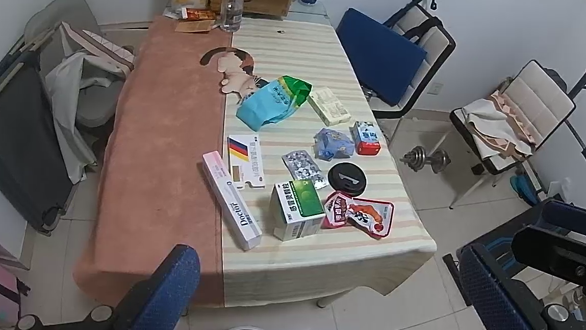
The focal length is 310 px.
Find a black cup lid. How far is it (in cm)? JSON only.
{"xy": [347, 175], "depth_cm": 65.2}
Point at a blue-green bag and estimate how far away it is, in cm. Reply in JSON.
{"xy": [273, 103], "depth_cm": 68.6}
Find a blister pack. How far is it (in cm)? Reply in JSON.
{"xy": [302, 165], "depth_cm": 65.9}
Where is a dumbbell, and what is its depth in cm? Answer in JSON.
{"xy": [423, 159], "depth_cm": 169.4}
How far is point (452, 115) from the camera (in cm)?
155.0
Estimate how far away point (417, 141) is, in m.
1.959
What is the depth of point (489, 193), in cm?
187.3
